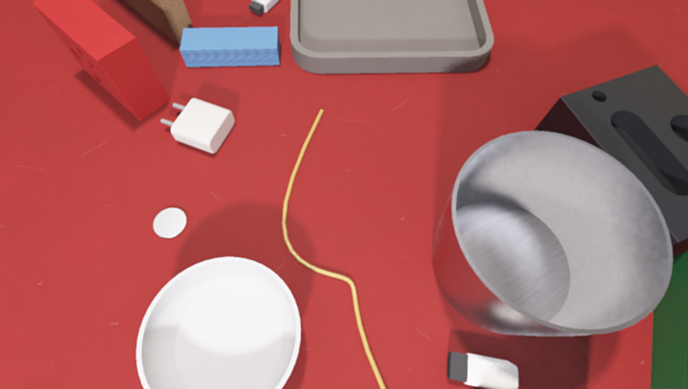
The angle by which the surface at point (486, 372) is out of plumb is 90 degrees.
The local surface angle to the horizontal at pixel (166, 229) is 0 degrees.
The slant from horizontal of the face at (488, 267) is 0 degrees.
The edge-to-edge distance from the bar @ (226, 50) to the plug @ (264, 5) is 0.04 m.
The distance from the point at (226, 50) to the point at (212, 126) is 0.09 m.
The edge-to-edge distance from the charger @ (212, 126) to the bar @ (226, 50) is 0.05 m.
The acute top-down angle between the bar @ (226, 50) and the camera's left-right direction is 4 degrees.
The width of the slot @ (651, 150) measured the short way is 0.03 m.
